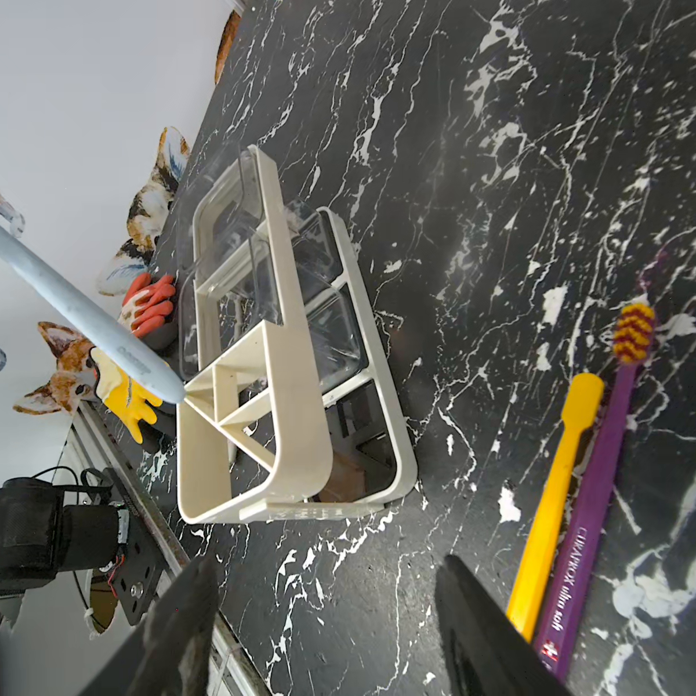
> Along the approach vector, what's the offset from the TCP to the toothbrush holder near (300, 373)?
10.4 cm
> The gripper needs to line up with the toothbrush holder near (300, 373); what side-to-side move does that take?
1.3 cm left
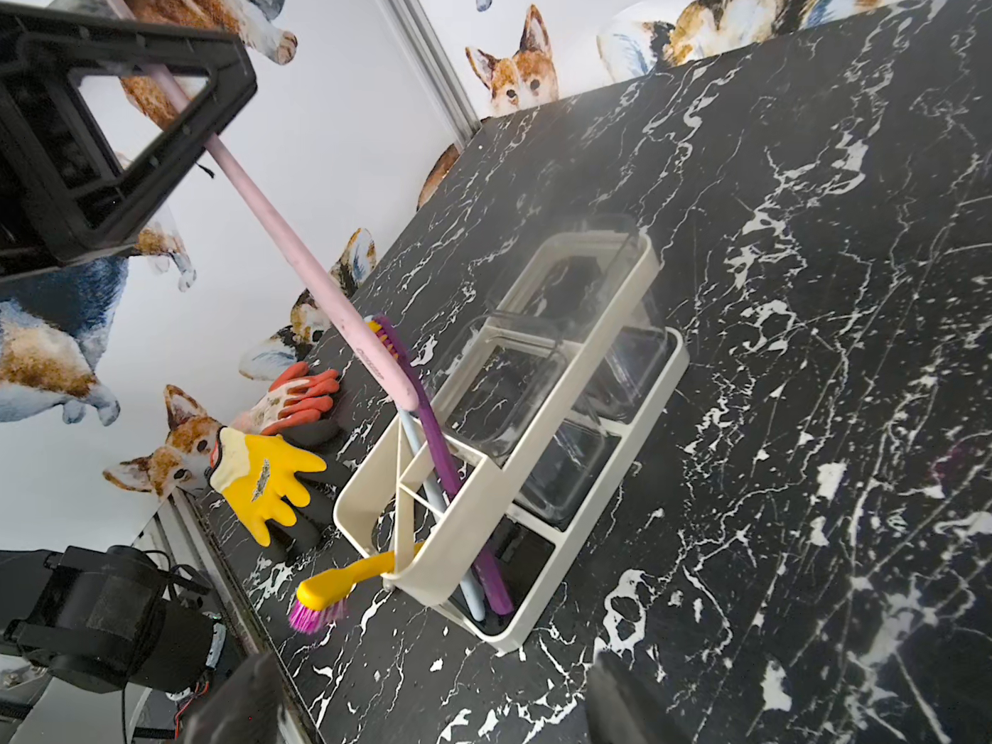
> Along the approach vector, what's the offset from the TCP to the purple toothbrush near (438, 450)?
14.5 cm
> The gripper needs to line up with the toothbrush holder near (460, 556); what side-to-side move does that take?
1.2 cm right
